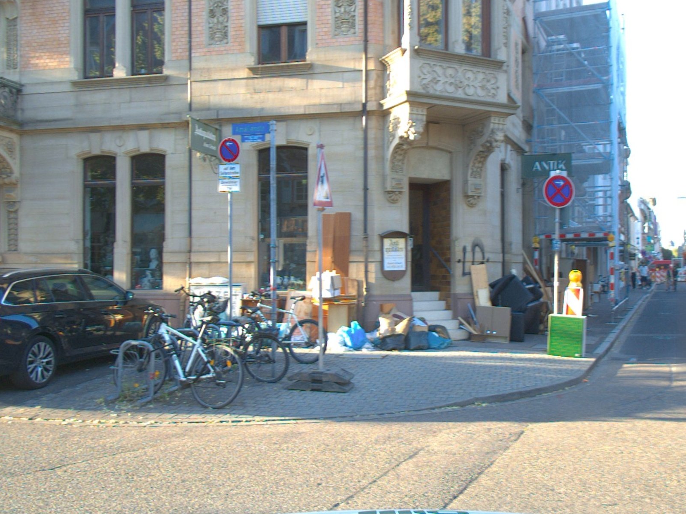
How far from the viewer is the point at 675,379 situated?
32.7ft

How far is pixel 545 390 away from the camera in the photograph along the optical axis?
29.2ft

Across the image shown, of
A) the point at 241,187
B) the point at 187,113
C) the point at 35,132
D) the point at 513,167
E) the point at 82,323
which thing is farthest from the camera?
the point at 513,167

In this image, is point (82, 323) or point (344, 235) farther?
point (344, 235)

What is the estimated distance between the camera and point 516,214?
1773 centimetres

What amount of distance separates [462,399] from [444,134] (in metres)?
7.69

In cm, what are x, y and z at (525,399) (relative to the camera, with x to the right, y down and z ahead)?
(227, 168, 850)

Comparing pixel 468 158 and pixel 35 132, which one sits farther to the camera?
pixel 35 132

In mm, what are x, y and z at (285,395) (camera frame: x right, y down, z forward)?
(-698, 1608, 8496)

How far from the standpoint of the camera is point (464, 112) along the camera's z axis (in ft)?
46.0

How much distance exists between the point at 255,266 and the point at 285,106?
3246 mm

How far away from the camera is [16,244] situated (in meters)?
16.3

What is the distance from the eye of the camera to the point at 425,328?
1320 cm

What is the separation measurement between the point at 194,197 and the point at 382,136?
4.22 meters

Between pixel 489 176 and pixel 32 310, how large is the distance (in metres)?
9.70

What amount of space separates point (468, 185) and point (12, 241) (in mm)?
10451

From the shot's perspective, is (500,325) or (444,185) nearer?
(500,325)

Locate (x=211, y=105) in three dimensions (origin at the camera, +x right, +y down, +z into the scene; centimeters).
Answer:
(-280, -307, 1488)

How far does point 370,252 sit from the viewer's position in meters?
14.0

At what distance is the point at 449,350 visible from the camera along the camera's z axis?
41.3ft

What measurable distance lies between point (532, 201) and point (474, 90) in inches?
310

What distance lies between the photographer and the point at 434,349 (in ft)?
41.5

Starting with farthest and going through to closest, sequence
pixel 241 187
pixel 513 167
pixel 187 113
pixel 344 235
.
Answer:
pixel 513 167 > pixel 187 113 > pixel 344 235 > pixel 241 187
